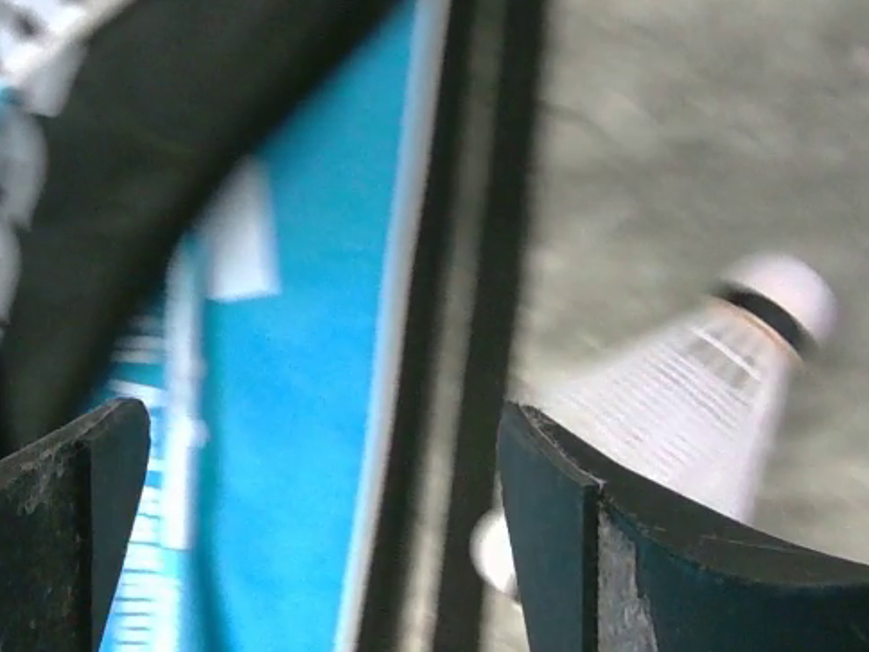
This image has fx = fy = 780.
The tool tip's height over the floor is 11.3 cm.
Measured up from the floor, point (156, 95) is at 2.9 cm.
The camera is 25.1 cm above the floor.
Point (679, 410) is 4.1 cm above the floor.
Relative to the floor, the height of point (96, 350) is 2.3 cm.
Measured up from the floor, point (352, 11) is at 2.1 cm.
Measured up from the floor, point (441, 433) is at 0.0 cm.
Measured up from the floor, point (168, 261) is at 2.3 cm.
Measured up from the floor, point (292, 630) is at 1.5 cm.
